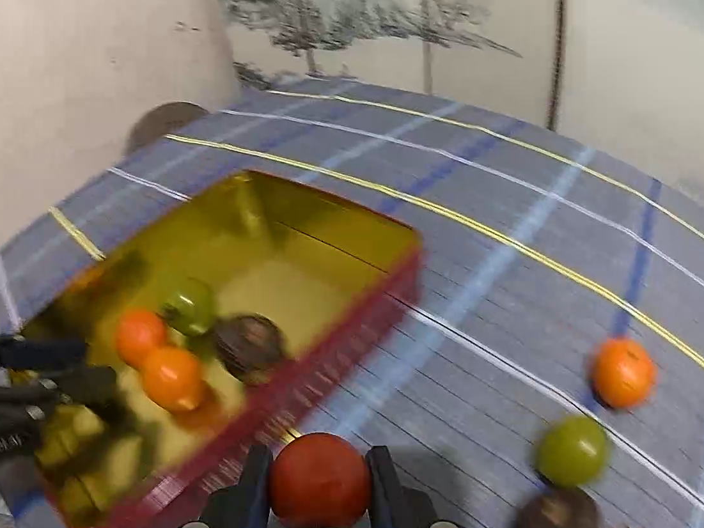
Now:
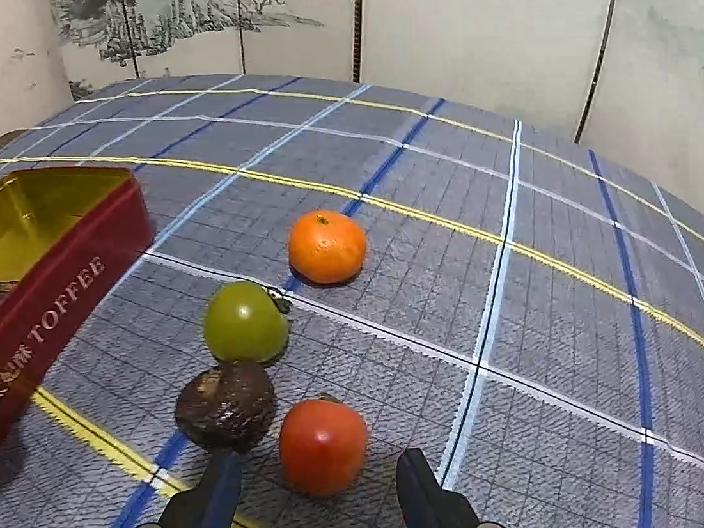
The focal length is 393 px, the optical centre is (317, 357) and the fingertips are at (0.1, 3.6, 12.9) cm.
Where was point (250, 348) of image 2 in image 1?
[583, 480]
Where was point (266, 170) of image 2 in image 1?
[535, 247]
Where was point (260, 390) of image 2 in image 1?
[595, 526]
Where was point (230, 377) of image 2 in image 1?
[580, 515]
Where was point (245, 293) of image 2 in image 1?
[587, 429]
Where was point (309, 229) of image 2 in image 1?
[619, 360]
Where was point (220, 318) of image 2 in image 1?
[571, 451]
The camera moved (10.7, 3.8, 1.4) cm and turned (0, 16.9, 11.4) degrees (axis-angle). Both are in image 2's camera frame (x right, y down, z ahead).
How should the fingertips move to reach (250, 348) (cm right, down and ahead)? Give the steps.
Same point in image 1: (583, 480)
Lens distortion: too large to triangulate
Depth by eye ≈ 15.5 cm
Right of the camera = (x - centre x) × depth / focal length = (250 - 317) × 15.5 / 393 = -2.6 cm
Down from the camera = (y - centre y) × depth / focal length = (348 - 357) × 15.5 / 393 = -0.4 cm
Offset = (right, down, depth) - fingertips = (-2.6, -0.4, 15.5) - (0.1, 3.6, 12.9) = (-2.7, -4.0, 2.6) cm
Between the fingers? no
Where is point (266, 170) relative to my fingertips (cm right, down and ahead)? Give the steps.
Same point in image 1: (535, 247)
Lens distortion: too large to triangulate
Depth by eye ≈ 28.2 cm
Right of the camera ≈ -4.0 cm
Down from the camera ≈ -14.6 cm
Offset = (right, down, depth) - fingertips = (-4.0, -14.6, 28.2) - (0.1, 3.6, 12.9) = (-4.1, -18.2, 15.3) cm
Between the fingers? no
